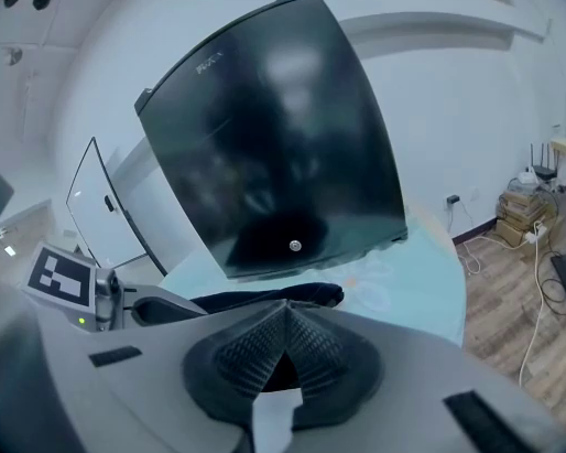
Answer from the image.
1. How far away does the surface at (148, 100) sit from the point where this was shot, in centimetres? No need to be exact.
22 cm
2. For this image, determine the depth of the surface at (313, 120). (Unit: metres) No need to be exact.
0.21 m
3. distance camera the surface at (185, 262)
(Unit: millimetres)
703 mm
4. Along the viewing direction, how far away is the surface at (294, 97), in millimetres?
194 mm
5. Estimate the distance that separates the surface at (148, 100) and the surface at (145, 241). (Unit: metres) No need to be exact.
1.01 m
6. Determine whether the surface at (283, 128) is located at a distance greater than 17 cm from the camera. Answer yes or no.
yes
